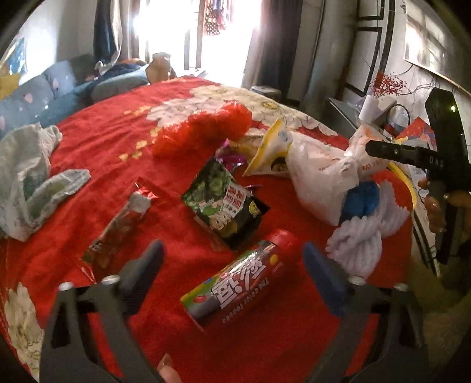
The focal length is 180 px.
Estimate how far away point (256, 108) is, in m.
0.35
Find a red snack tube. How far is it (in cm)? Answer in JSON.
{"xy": [235, 288], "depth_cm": 9.8}
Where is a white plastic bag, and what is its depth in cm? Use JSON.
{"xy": [321, 174], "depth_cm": 14.1}
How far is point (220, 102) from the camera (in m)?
0.36
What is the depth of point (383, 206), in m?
0.15
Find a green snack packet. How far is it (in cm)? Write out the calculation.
Position in the image: (226, 203)
Edge pixels: (205, 224), (241, 185)
Apparent span = sqrt((241 - 205)**2 + (224 - 185)**2) = 53 px
Real span ~ 4.3 cm
Distance = focal length * real span / apparent span = 180 * 4.3 / 53 = 14.6 cm
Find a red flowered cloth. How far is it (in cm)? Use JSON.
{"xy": [111, 138], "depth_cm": 24.3}
